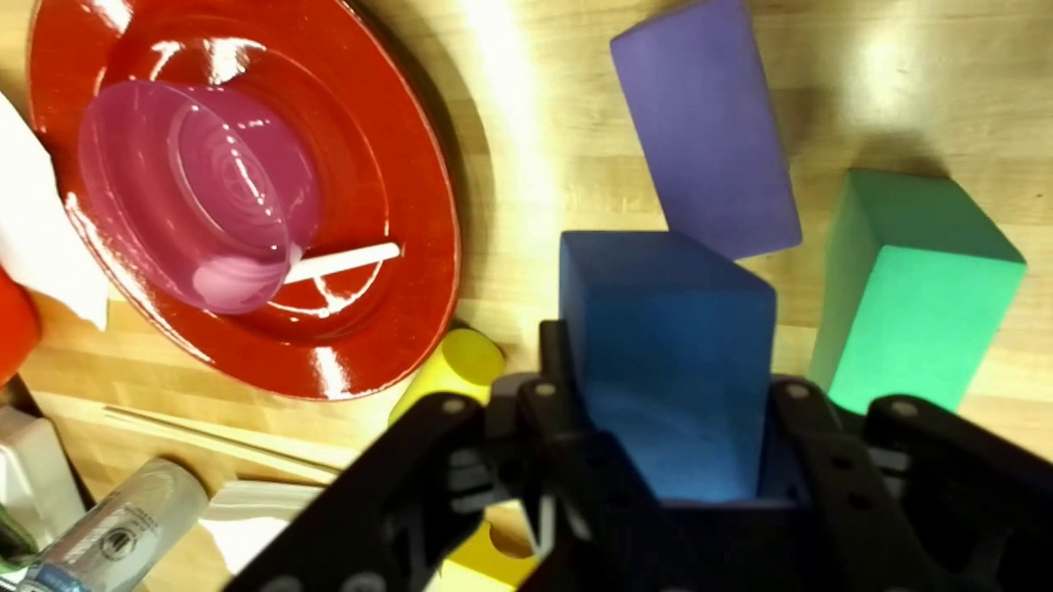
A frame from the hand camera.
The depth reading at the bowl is 33.4cm.
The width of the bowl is 12.4cm.
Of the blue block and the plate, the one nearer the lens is the blue block.
